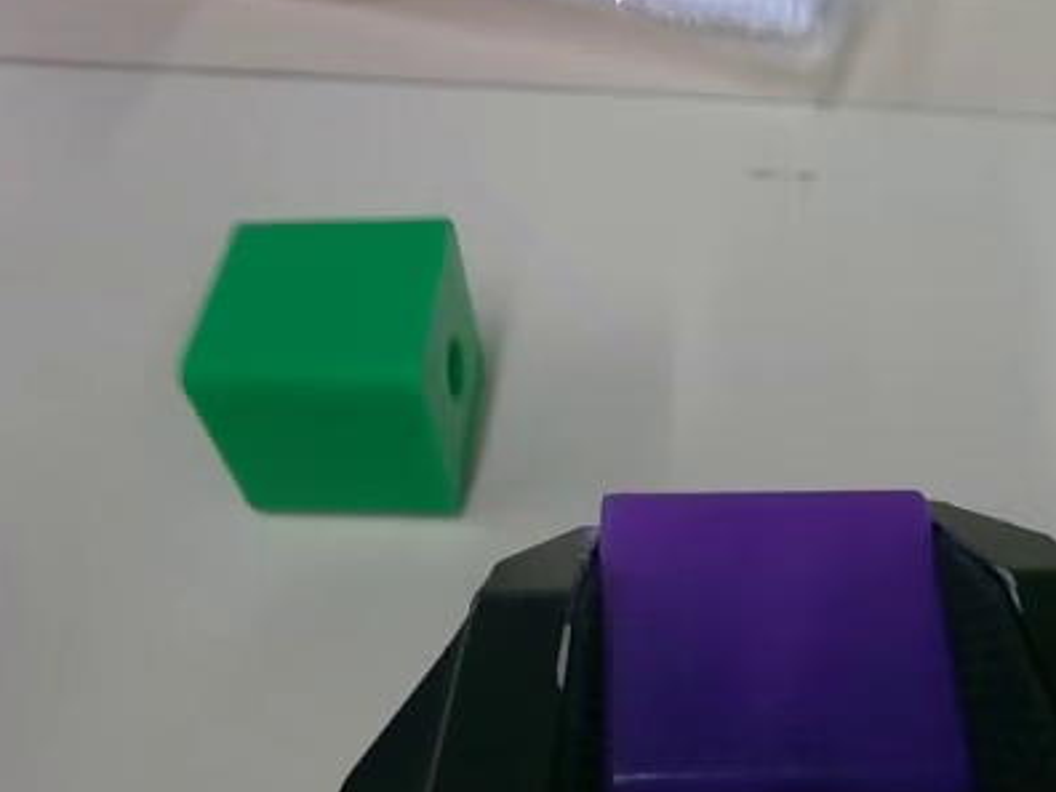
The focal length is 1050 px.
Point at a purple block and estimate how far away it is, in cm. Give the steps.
Position in the image: (780, 638)
Opposite edges: (606, 697), (958, 685)
Span in the image = √((958 - 606)² + (697 - 685)²) = 352 px
Real span ≈ 2.7 cm
Distance = focal length × real span / span in the image = 1050 × 2.7 / 352 = 8.1 cm
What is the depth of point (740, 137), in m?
0.194
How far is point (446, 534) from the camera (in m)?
0.146
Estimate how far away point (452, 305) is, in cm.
13.5
